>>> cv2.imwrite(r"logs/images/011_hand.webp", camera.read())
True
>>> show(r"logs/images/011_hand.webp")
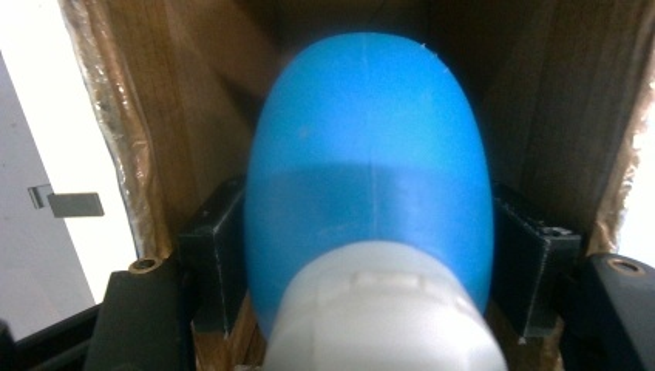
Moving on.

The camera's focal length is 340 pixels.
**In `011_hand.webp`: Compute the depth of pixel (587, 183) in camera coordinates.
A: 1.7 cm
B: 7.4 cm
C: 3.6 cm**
B

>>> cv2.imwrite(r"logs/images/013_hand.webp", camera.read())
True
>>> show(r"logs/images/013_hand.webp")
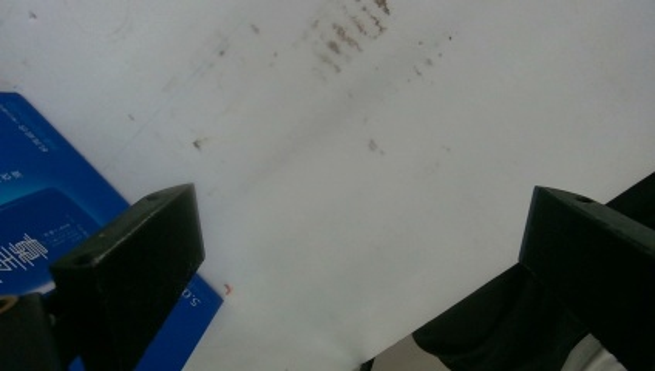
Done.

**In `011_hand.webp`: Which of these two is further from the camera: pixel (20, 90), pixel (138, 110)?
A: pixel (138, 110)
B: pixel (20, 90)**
B

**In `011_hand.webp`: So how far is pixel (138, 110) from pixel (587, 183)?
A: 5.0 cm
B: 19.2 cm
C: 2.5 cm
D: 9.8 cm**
D

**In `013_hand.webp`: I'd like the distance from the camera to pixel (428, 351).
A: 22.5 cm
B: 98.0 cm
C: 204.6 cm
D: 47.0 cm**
D

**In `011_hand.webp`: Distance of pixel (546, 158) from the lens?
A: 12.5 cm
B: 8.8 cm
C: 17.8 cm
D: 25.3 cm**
B

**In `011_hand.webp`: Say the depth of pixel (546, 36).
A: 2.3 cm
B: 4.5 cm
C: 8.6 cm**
C

